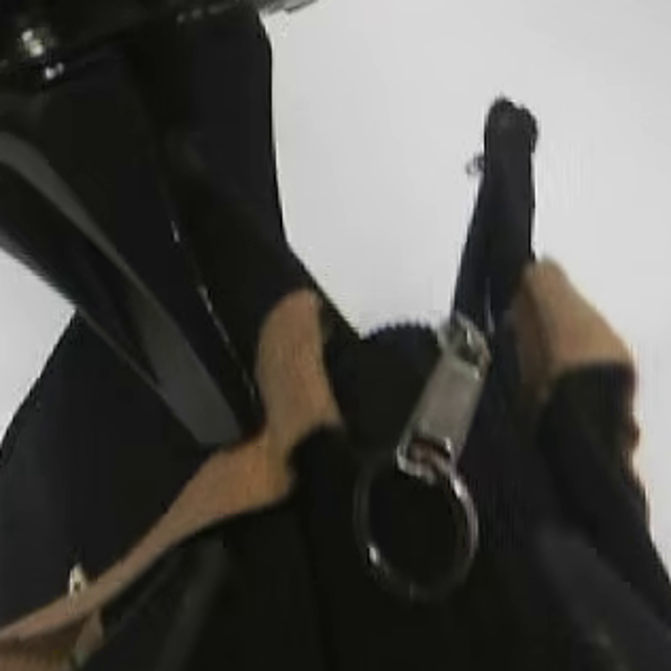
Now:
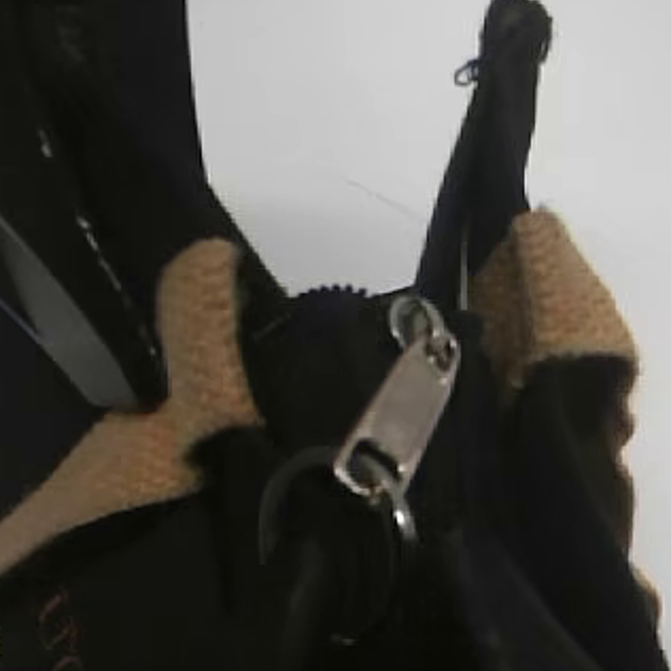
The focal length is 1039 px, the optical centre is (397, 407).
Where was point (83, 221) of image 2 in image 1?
[203, 289]
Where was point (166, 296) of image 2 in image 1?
[265, 340]
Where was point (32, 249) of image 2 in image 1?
[164, 311]
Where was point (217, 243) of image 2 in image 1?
[304, 293]
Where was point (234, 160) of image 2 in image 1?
hidden
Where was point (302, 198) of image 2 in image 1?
[349, 313]
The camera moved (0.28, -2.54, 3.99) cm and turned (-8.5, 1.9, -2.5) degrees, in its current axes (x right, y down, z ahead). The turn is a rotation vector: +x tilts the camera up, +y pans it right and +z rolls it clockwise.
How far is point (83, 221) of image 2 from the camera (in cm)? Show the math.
In image 1: (203, 289)
Lens distortion: small
With the camera's turn undone = (203, 289) rotated by (8.5, -1.9, 2.5) degrees = (170, 118)
Shift in y = 118 - 221 = -103 px
Pixels from centre = 118 - 407 = -289 px
Depth = (focal length × move down - pixels from centre × move ahead) / shift = (1039 × (-2.54) - (-289) × 3.99) / (-103) = (-2639.06 - (-1153.11)) / (-103) = -1485.95 / (-103) = 14.4 cm
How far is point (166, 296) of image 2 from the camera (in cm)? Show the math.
In image 1: (265, 340)
Lens distortion: small
With the camera's turn undone = (265, 340) rotated by (8.5, -1.9, 2.5) degrees = (233, 175)
Shift in y = 175 - 296 = -121 px
Pixels from centre = 175 - 407 = -232 px
Depth = (focal length × move down - pixels from centre × move ahead) / shift = (1039 × (-2.54) - (-232) × 3.99) / (-121) = (-2639.06 - (-925.68)) / (-121) = -1713.38 / (-121) = 14.2 cm
